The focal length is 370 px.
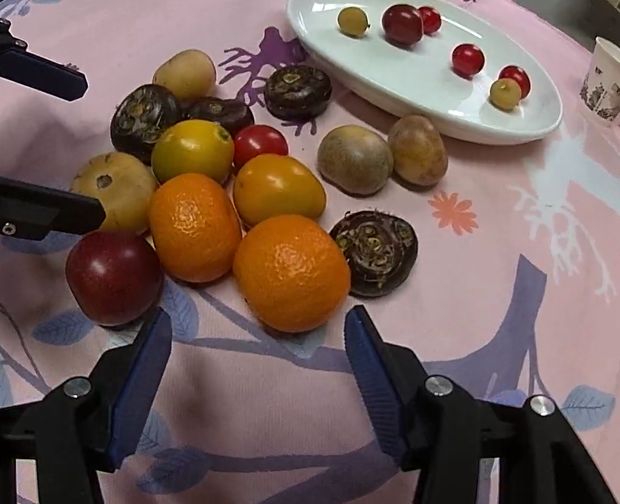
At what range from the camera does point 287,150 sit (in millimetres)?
193

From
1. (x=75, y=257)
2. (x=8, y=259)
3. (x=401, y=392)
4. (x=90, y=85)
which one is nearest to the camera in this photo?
(x=401, y=392)

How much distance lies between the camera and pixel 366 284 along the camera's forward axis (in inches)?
6.32

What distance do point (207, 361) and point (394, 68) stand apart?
25.8 cm

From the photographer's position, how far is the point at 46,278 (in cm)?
14.6

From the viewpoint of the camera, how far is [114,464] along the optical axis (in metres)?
0.062

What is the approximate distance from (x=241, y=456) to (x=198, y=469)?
0.058 feet

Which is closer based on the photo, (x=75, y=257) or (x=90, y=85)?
(x=75, y=257)

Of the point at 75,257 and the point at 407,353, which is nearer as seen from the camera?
the point at 407,353

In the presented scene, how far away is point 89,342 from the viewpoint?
5.41 inches

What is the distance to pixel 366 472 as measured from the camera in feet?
0.429

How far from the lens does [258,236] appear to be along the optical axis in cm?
13.8

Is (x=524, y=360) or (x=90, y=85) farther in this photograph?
(x=90, y=85)

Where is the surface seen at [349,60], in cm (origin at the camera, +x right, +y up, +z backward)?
(3.5, 15.0, -26.8)

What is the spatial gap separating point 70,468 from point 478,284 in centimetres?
18.9

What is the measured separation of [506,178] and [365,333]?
18.8 cm

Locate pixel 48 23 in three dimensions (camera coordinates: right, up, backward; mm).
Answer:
(-261, 232, -257)

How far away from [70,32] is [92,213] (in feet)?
0.887

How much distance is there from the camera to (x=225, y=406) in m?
0.137

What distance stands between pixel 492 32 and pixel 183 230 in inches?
15.10

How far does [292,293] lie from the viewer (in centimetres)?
13.0

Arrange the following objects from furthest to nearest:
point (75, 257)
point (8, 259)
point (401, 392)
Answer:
point (8, 259) → point (75, 257) → point (401, 392)

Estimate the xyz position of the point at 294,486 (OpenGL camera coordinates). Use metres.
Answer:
(-0.003, -0.091, -0.124)
